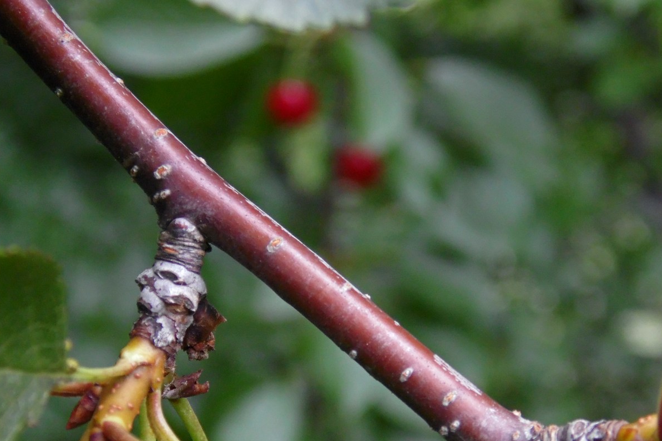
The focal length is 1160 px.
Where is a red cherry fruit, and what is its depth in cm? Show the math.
Location: (292, 101)
Endpoints: (267, 107), (317, 95)
Span in pixels = sqrt((317 - 267)^2 + (107 - 95)^2) = 51 px
True span ≈ 1.8 cm
Depth = focal length * true span / span in pixels = 1160 * 1.8 / 51 = 40.9 cm
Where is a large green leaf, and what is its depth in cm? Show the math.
Location: (496, 117)
Endpoints: (431, 60), (556, 172)
Span in pixels = sqrt((556 - 431)^2 + (172 - 60)^2) = 168 px
True span ≈ 5.6 cm
Depth = focal length * true span / span in pixels = 1160 * 5.6 / 168 = 38.7 cm
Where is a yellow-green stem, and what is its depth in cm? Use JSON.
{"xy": [195, 432], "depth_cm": 20.7}
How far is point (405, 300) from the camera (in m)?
0.38
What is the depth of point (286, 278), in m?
0.21
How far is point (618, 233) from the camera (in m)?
0.52
